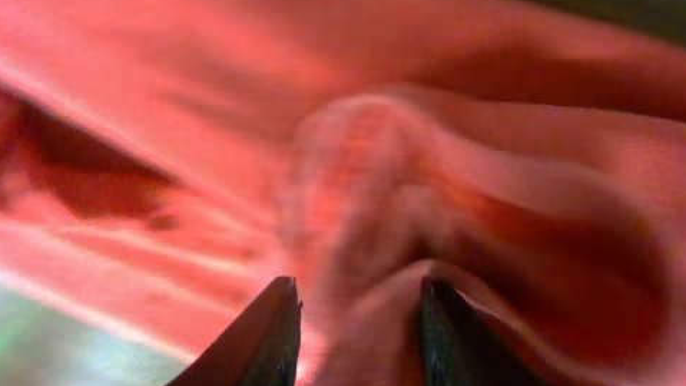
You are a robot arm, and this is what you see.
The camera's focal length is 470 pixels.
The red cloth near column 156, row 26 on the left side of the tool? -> yes
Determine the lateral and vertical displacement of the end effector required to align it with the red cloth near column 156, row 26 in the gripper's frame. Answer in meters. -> 0.038 m left, then 0.053 m up.
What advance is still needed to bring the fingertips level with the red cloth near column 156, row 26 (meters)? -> 0.017 m forward.
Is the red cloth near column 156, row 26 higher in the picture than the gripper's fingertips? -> Yes.
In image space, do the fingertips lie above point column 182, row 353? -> Yes.
